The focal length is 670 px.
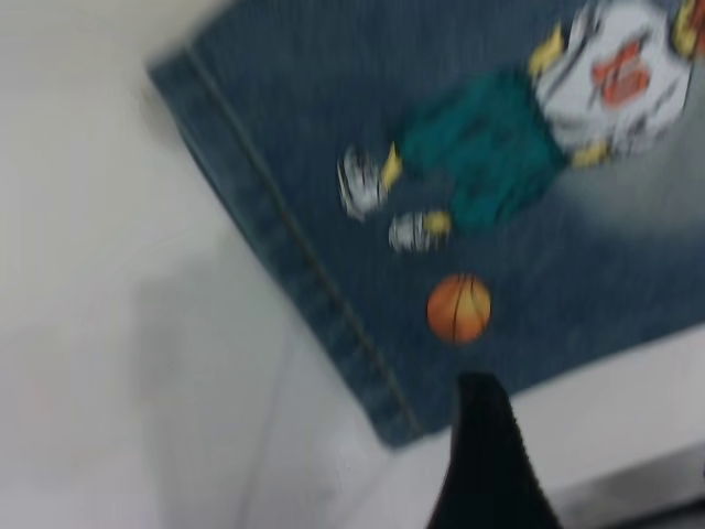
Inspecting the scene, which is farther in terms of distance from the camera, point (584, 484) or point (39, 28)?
point (584, 484)

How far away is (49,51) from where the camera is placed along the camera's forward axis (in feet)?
0.833

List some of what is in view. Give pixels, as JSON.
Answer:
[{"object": "leg", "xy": [518, 266]}]

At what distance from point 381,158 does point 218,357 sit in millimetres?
109

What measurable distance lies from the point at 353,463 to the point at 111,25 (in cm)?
20.7

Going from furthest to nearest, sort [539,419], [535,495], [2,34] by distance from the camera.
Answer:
[539,419]
[2,34]
[535,495]

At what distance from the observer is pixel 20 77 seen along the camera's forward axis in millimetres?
254

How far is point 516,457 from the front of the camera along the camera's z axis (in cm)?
9.6

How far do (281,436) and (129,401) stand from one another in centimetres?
6.6

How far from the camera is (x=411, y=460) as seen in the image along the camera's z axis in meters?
0.312

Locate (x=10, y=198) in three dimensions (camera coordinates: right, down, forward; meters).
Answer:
(-0.134, -0.028, 0.261)

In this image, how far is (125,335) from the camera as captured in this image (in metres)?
0.279

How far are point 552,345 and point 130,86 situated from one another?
20.4 cm

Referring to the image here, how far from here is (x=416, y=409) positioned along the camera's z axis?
0.957 feet

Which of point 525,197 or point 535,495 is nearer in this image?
point 535,495

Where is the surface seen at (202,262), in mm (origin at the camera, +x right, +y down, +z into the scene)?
(-65, -4, 278)

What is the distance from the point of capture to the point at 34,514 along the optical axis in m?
0.286

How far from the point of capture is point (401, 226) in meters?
0.274
